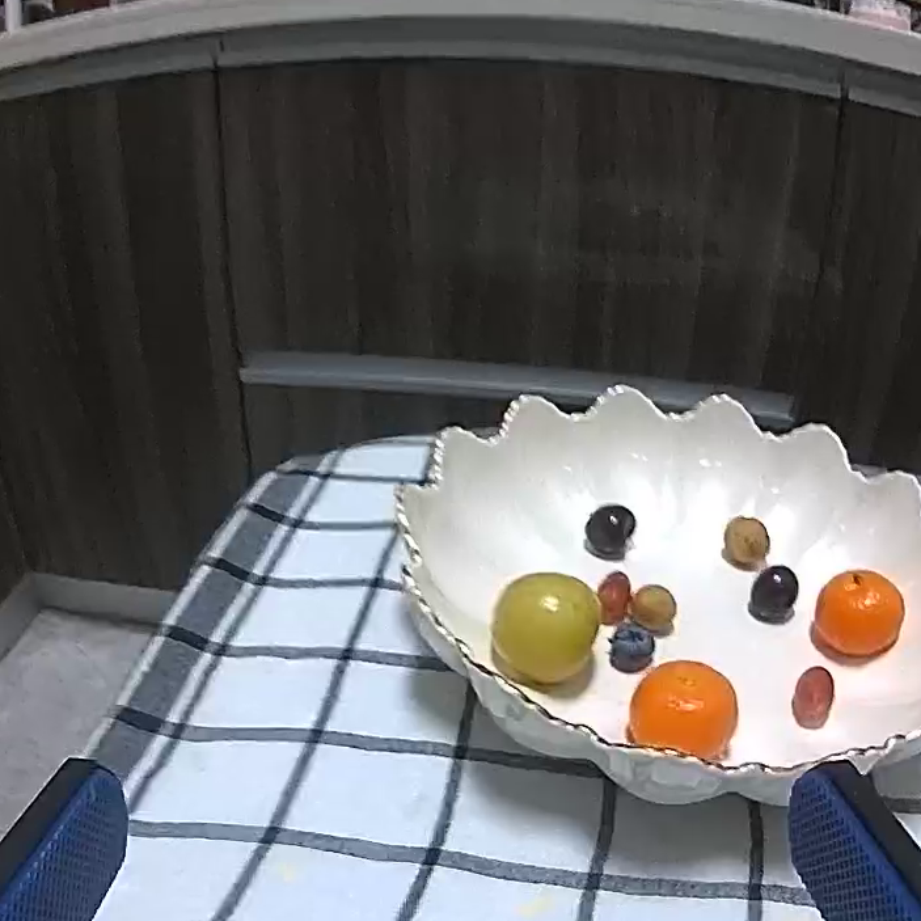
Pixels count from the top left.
Query: If the gripper were directly over the blueberry located at (776, 588) but should be over the yellow-green fruit located at (543, 630), which way should it shift to correct the error, right or left?
a. right
b. left
Result: b
Query: If you edit the photo so the yellow-green fruit located at (543, 630) and the blueberry located at (776, 588) trade places, would the yellow-green fruit located at (543, 630) then be on the left or right of the blueberry located at (776, 588)?
a. right
b. left
Result: a
